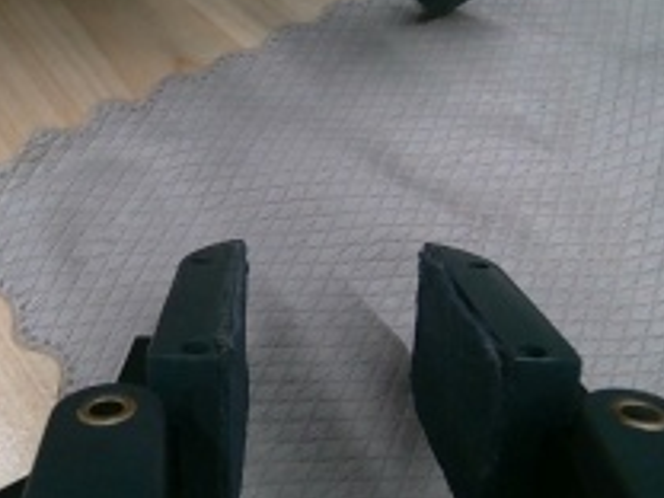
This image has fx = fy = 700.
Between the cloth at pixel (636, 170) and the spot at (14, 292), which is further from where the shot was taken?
The cloth at pixel (636, 170)

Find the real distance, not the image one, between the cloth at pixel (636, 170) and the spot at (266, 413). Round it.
3 in

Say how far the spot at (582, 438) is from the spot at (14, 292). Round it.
4 in

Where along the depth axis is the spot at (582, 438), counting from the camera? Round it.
3 in

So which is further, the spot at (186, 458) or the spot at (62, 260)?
The spot at (62, 260)

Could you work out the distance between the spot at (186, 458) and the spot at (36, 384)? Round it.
2 in

